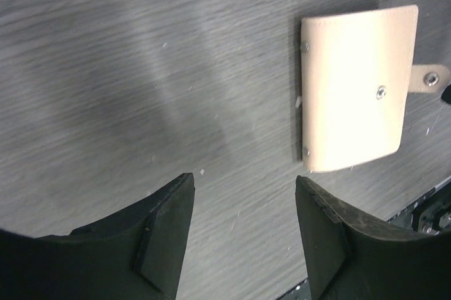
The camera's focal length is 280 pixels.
Q: hmm, the small metal stud located at (x=381, y=91)... left of my hand or right?
A: Right, that's it.
Q: hmm, the leather located at (x=357, y=59)... left of my hand or right?
A: Right, that's it.
Q: Looking down the gripper's axis, how far ahead of the tips is the leather located at (x=357, y=59)?
A: The leather located at (x=357, y=59): 7.5 cm.
Q: Along the tool's pointing axis, how far past the tip is the small metal stud located at (x=381, y=91)?
A: About 7.0 cm along the axis.
